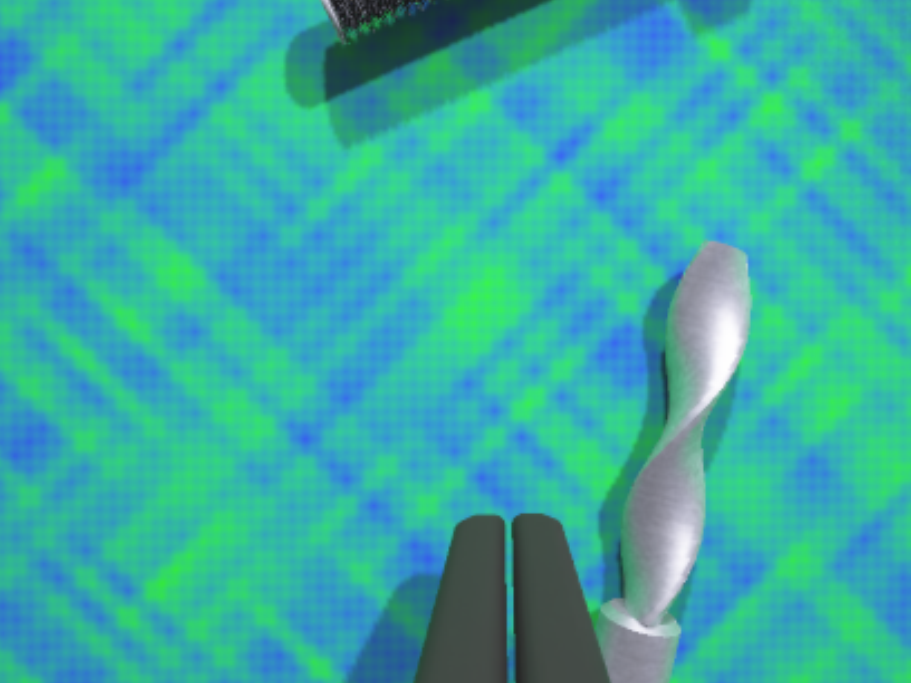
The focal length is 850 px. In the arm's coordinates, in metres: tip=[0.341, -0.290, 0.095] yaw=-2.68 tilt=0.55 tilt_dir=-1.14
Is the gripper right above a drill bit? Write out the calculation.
Drill bit: at (673, 492)
Spot straight below the gripper: (505, 503)
Offset right in the image ≈ 0.023 m
Offset up in the image ≈ 0.003 m
Image right, in the arm's axes = (cos(yaw), sin(yaw)) = (cos(-2.68), sin(-2.68)) = (-0.895, -0.445)
Image up, in the arm's axes = (-sin(yaw), cos(yaw)) = (0.445, -0.895)
Move = offset right × image right + offset up × image up = 0.023 × (-0.895, -0.445) + 0.003 × (0.445, -0.895) = (-0.019, -0.013) m
Goal = tip + move = (0.341, -0.290) + (-0.019, -0.013) = (0.322, -0.303) m
Distance to move = √((-0.019)² + (-0.013)²) = 0.023 m
Lined up (within 0.02 m)? 0.023 ≥ 0.02, so no
